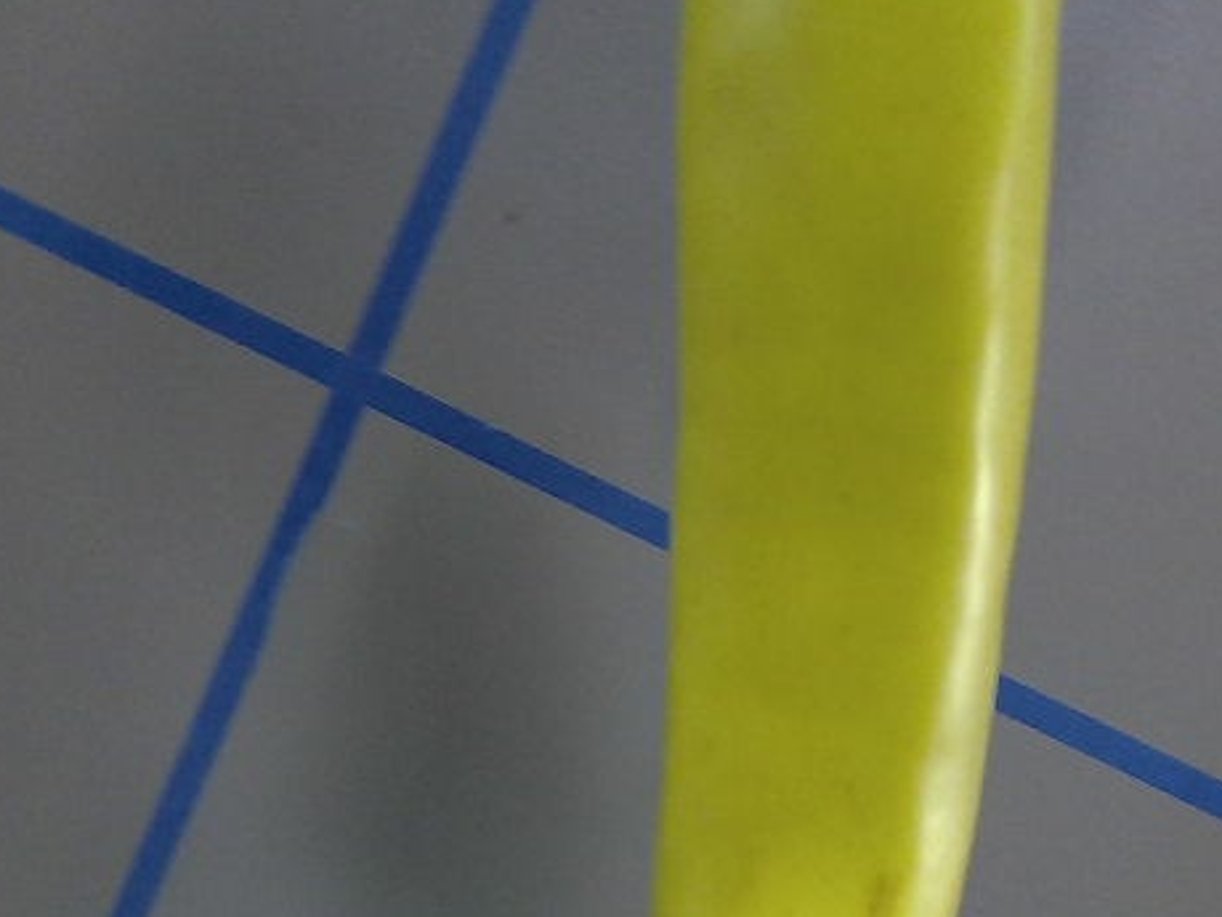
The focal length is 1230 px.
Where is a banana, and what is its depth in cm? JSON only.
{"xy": [870, 83], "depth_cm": 11.1}
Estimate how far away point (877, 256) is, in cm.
11.6
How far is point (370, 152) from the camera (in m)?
0.325
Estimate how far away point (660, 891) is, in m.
0.143
